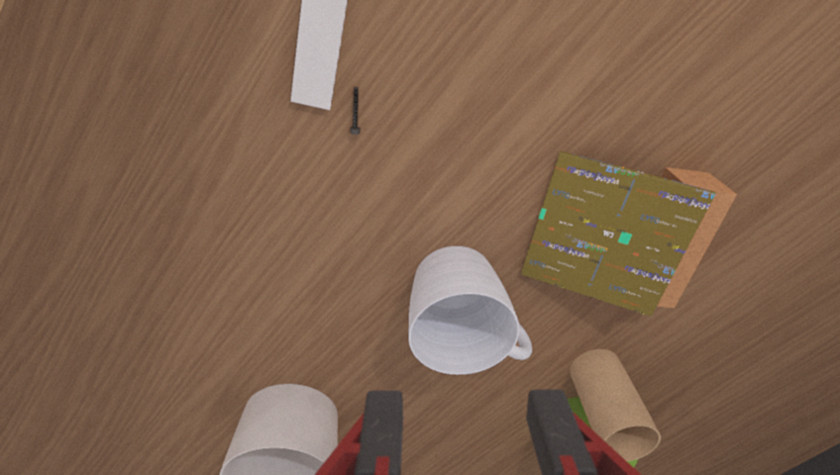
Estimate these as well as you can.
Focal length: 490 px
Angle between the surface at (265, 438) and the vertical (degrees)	2
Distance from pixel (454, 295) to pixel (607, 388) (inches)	8.1
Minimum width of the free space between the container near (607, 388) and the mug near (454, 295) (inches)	3.6
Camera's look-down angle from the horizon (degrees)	57
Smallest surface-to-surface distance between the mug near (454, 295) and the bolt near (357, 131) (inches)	4.7
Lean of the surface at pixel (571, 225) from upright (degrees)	67
